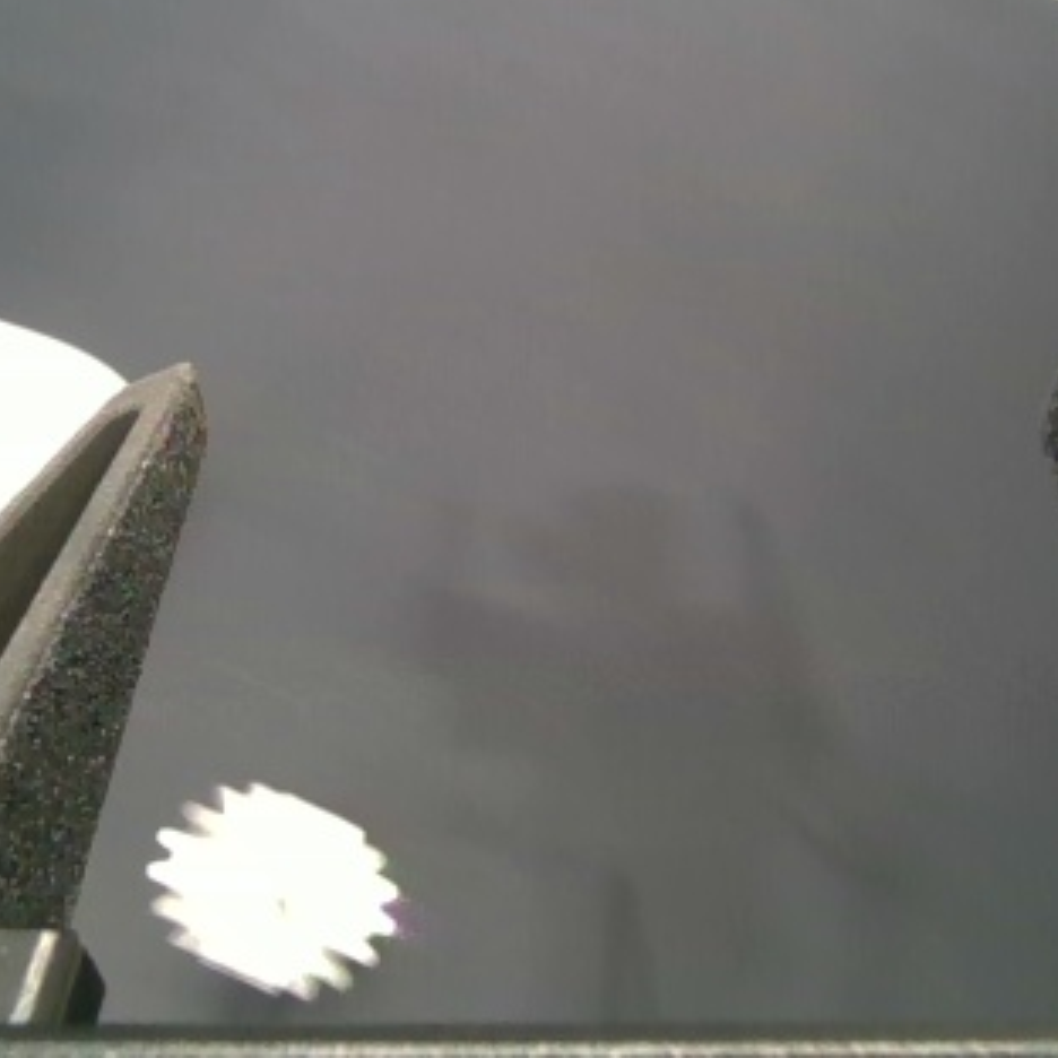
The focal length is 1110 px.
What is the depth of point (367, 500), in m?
0.400
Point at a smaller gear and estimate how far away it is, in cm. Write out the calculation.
Position in the image: (279, 893)
Opposite edges: (160, 834), (372, 940)
Apparent size = sqrt((372 - 160)^2 + (940 - 834)^2) = 237 px
Actual size: about 7.3 cm
Depth = focal length * actual size / apparent size = 1110 * 7.3 / 237 = 34.2 cm
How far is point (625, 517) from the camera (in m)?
0.410
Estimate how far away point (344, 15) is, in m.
0.506
